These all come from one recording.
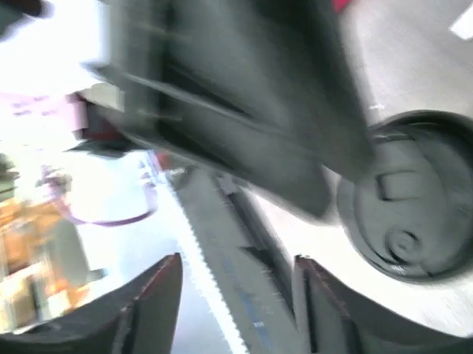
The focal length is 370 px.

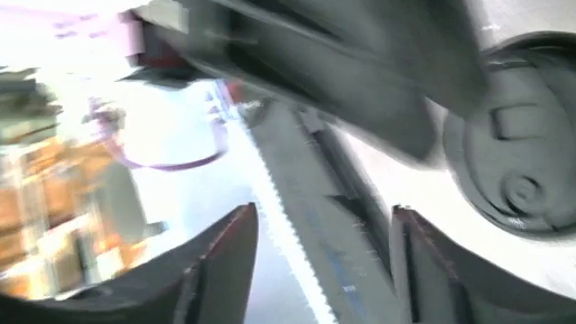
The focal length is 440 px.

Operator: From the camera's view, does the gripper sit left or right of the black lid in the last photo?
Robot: left
